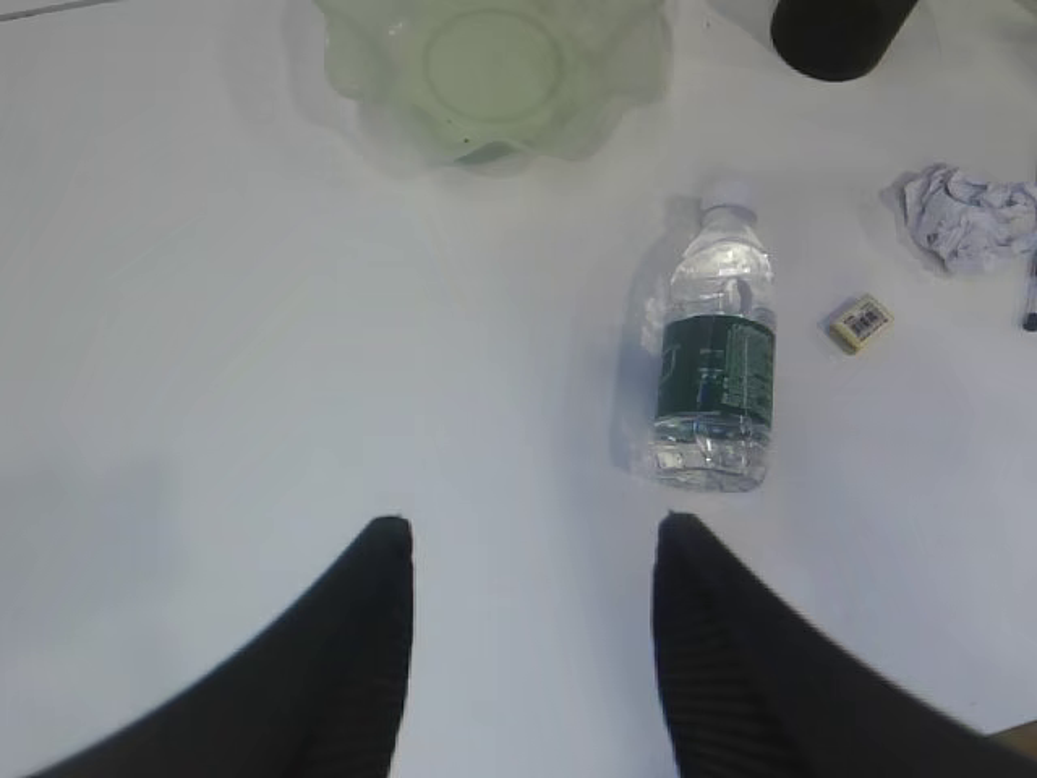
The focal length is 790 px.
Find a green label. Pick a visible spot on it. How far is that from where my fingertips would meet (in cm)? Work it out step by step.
Where the fingertips would meet: at (534, 572), depth ≈ 12.0 cm
Green label: at (718, 357), depth ≈ 40.8 cm
Ahead = object depth - fingertip depth = 40.8 - 12.0 = 28.8 cm
Right of the fingertips ≈ 10.0 cm
Down from the fingertips ≈ -3.4 cm
Distance = sqrt(ahead^2 + right^2 + down^2) = sqrt(28.8^2 + 10.0^2 + (-3.4)^2) = 30.7 cm
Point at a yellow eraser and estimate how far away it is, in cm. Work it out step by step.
Pixel: (866, 316)
Opposite edges: (839, 340), (882, 305)
Span in the image = sqrt((882 - 839)^2 + (340 - 305)^2) = 55 px
Physical span ≈ 3.4 cm
Depth = focal length * physical span / span in the image = 790 * 3.4 / 55 = 48.8 cm
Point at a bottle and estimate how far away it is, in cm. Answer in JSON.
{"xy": [710, 436], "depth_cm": 40.0}
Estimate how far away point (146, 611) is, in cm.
41.6
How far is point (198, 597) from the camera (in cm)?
41.8
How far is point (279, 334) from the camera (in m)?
0.47
